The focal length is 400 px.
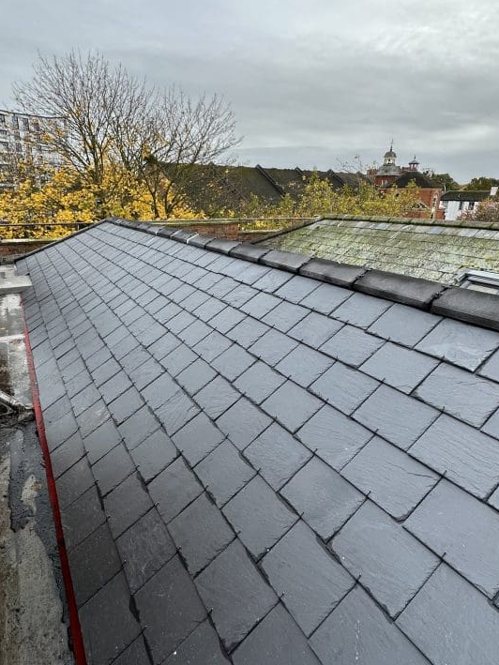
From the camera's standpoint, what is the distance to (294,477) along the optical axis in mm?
1896

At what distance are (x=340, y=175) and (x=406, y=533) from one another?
159 ft

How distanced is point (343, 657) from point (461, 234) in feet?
40.2

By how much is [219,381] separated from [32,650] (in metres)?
1.67

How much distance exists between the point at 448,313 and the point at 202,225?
47.1 feet

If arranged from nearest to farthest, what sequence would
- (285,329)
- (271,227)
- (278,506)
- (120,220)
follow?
(278,506) < (285,329) < (120,220) < (271,227)

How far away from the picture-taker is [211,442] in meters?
2.27

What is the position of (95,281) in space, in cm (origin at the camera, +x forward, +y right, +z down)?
(577, -237, -79)

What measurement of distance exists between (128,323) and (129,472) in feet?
6.54

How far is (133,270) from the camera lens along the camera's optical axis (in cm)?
537

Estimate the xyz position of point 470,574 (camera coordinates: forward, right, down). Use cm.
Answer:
(141, 70, 77)

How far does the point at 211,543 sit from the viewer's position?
71.3 inches

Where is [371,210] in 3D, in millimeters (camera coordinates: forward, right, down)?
(24915, 7481, -7703)

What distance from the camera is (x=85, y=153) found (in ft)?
55.9

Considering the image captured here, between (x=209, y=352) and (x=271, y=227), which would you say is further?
(x=271, y=227)

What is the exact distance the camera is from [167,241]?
5.83 m

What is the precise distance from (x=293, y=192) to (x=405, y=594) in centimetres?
4257

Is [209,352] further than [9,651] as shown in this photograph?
Yes

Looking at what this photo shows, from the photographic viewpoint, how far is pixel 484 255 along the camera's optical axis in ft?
34.5

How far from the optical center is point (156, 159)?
18.2 m

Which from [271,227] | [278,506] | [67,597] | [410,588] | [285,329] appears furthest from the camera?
[271,227]

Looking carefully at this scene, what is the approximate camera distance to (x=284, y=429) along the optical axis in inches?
84.1

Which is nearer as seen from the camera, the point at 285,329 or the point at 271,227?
the point at 285,329
